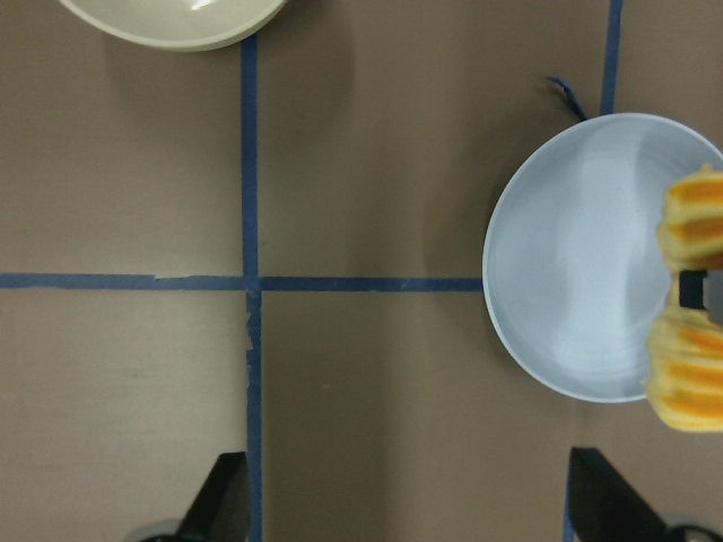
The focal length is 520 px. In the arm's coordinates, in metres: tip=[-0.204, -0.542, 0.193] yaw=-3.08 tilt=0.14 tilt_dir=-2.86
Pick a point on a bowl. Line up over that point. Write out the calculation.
Bowl: at (576, 277)
Where the gripper would land: (345, 331)
Offset right in the picture ≈ 0.167 m
Offset up in the picture ≈ 0.034 m
Picture right, in the arm's axes = (cos(yaw), sin(yaw)) = (cos(-3.08), sin(-3.08)) = (-0.998, -0.062)
Picture up, in the arm's axes = (-sin(yaw), cos(yaw)) = (0.062, -0.998)
Move = offset right × picture right + offset up × picture up = 0.167 × (-0.998, -0.062) + 0.034 × (0.062, -0.998) = (-0.165, -0.044) m
New position = tip + move = (-0.204, -0.542) + (-0.165, -0.044) = (-0.369, -0.586) m
Distance to move = √((-0.165)² + (-0.044)²) = 0.171 m
Already lined up (within 0.02 m)? 0.171 ≥ 0.02, so no
